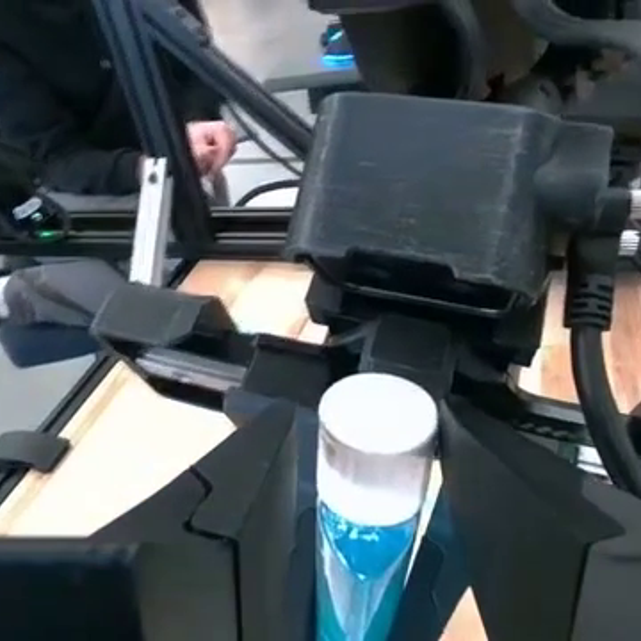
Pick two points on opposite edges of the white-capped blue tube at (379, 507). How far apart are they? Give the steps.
Actual size ~ 2.0 cm
Opposite edges: (317, 507), (421, 507)
Apparent size = 421 - 317 = 104 px
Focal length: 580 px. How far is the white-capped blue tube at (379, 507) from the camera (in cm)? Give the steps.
Depth = focal length * actual size / apparent size = 580 * 2.0 / 104 = 11.2 cm
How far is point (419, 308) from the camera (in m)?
0.14
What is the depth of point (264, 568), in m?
0.07
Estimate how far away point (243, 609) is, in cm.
6.4
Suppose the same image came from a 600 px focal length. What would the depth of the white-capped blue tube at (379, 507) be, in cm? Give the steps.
Depth = focal length * actual size / apparent size = 600 * 2.0 / 104 = 11.5 cm
